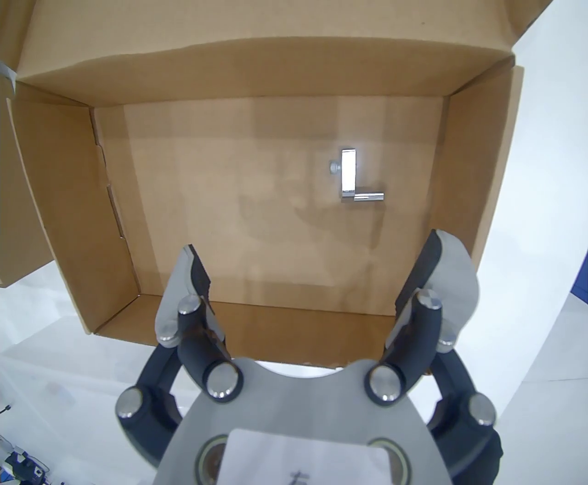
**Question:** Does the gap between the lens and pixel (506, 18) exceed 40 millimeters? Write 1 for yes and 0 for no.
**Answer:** 1

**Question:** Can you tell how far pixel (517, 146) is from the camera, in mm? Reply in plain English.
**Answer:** I'd estimate 172 millimeters.

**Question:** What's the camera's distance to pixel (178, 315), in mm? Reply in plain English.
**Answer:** Its depth is about 81 millimeters.

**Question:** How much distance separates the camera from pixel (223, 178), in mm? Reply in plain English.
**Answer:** About 194 millimeters.

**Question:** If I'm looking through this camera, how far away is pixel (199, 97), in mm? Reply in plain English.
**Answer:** Around 170 millimeters.

